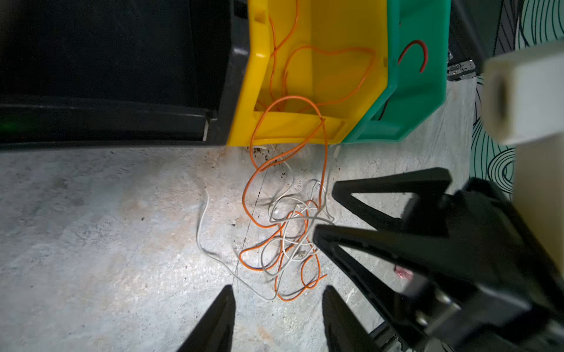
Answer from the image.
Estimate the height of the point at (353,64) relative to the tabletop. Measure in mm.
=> 52 mm
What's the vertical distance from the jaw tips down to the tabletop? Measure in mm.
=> 97 mm
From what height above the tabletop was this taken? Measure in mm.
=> 172 mm
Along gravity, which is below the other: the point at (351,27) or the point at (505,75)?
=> The point at (351,27)
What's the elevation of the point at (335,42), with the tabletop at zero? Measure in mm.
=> 34 mm
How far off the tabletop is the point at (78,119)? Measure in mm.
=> 39 mm
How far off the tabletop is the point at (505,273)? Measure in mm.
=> 156 mm
